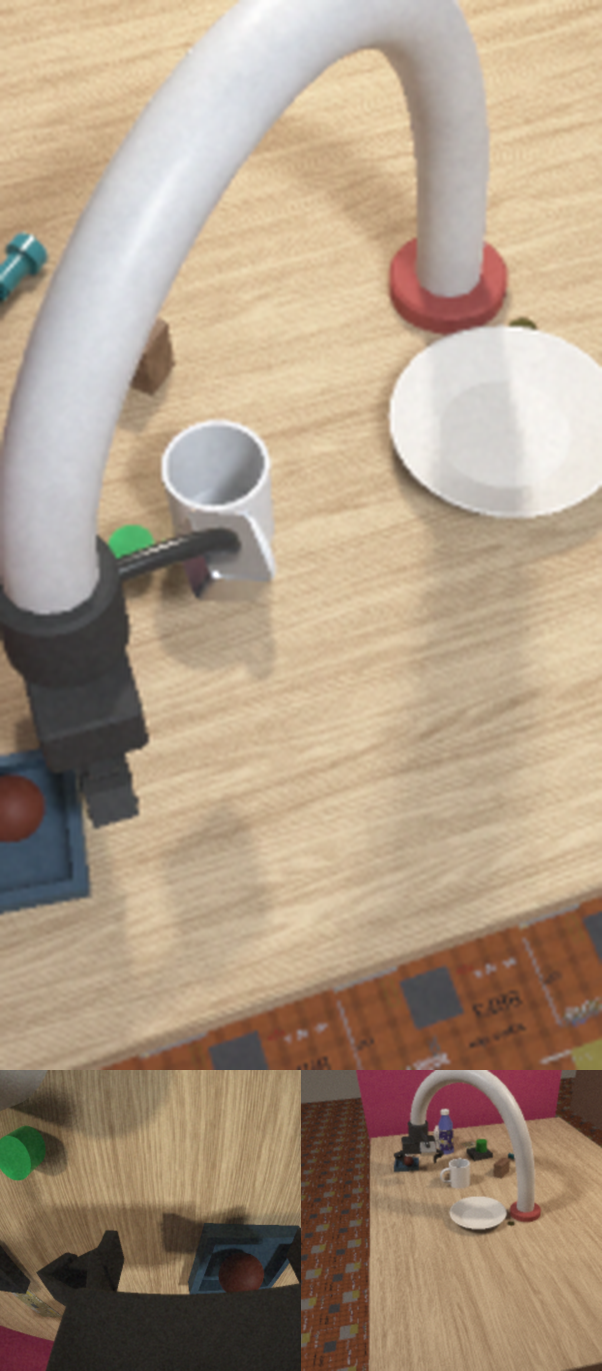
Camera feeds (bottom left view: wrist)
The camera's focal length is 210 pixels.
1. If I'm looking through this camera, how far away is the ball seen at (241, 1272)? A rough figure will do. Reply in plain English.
149 mm or so.
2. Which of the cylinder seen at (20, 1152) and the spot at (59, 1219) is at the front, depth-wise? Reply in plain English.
The cylinder seen at (20, 1152).
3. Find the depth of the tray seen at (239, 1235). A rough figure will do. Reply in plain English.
I'd say 147 mm.
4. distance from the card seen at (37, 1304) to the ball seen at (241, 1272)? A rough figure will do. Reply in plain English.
Approximately 297 mm.
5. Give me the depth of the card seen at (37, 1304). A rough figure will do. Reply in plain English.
It's 282 mm away.
